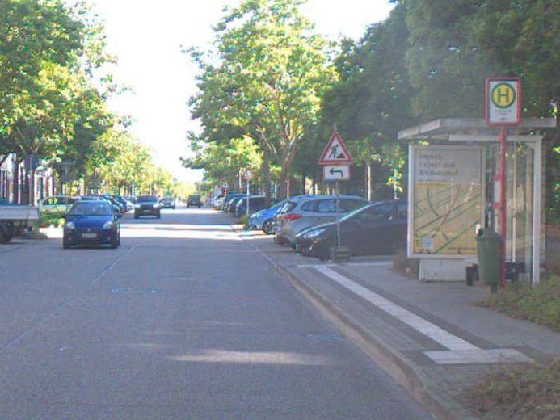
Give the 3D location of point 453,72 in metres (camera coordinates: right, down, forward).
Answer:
(4.69, -3.54, 35.40)

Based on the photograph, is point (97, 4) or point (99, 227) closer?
point (99, 227)

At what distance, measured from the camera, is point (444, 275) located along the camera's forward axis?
74.3ft

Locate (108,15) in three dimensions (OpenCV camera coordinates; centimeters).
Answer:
(-977, -1057, 7396)

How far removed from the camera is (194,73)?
6842cm

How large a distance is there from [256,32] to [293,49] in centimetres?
355

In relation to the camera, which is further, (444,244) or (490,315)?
(444,244)

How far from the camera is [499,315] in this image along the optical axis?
15956 millimetres

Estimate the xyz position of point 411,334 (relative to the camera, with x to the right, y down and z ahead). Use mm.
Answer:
(1400, 1270, 13999)

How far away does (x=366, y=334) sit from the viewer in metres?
15.0

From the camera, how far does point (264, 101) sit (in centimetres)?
7251

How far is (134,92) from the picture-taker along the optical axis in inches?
2891

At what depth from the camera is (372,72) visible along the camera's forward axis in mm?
45878

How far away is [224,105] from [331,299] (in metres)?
53.7

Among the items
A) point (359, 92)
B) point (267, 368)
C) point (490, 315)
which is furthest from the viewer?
point (359, 92)

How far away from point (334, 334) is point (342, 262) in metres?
12.3

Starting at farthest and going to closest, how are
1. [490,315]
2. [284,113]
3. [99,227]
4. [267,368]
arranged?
[284,113] > [99,227] > [490,315] > [267,368]

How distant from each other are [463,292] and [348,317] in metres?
3.11

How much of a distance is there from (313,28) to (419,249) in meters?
50.2

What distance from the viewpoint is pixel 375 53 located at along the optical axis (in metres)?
43.5

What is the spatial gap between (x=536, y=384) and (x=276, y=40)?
186 ft

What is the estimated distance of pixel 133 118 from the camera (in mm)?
74627
